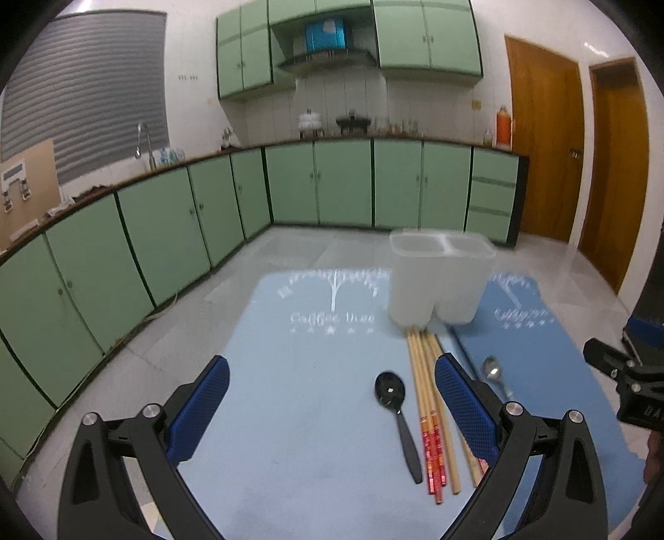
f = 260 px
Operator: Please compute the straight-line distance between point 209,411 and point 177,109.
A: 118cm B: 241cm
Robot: B
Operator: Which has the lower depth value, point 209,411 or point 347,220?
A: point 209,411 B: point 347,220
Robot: A
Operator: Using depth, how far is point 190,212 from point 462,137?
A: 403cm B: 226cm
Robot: B
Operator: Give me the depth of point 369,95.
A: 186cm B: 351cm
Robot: A
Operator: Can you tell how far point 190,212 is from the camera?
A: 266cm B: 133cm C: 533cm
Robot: B
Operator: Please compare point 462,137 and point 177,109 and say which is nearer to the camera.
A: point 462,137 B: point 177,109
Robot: B
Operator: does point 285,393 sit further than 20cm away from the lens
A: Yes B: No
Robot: A
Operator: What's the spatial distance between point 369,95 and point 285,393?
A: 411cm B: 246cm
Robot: B
